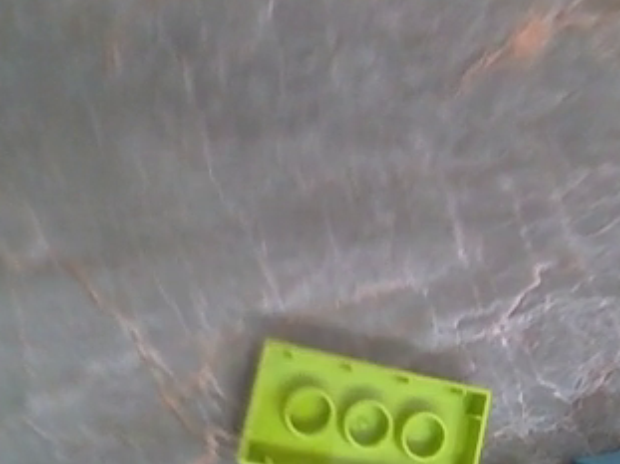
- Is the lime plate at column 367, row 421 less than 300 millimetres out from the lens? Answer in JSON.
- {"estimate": true}
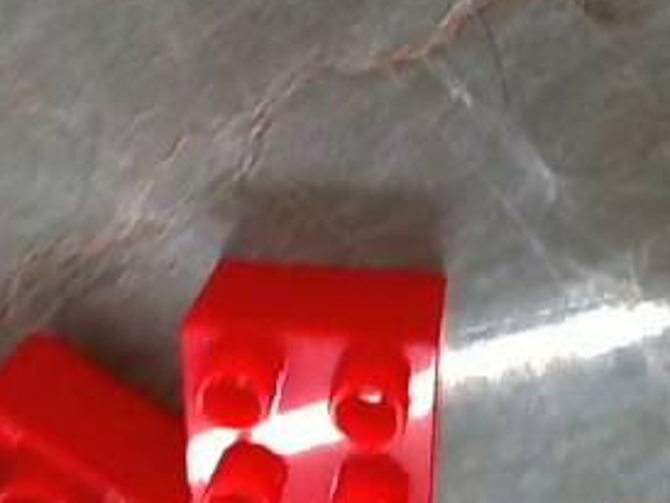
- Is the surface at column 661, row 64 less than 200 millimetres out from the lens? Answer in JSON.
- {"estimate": true}
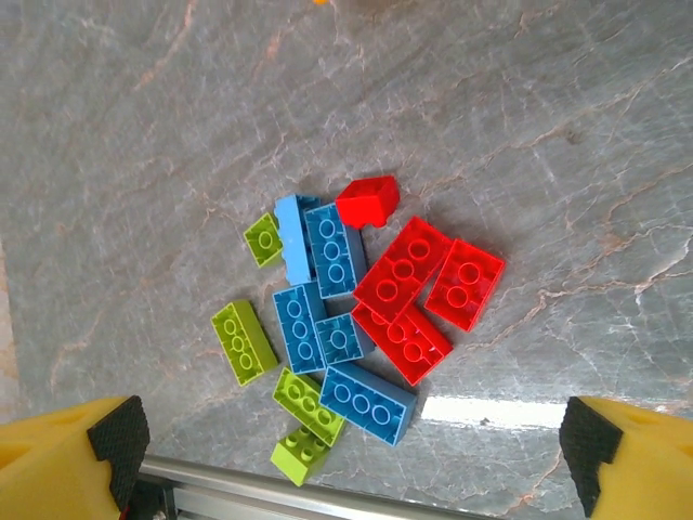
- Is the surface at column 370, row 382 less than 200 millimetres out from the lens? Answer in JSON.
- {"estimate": false}
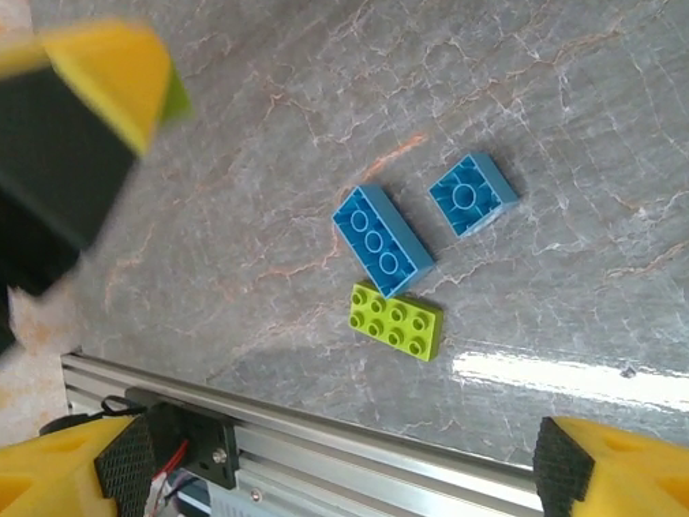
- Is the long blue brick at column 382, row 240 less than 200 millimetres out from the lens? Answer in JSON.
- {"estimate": false}
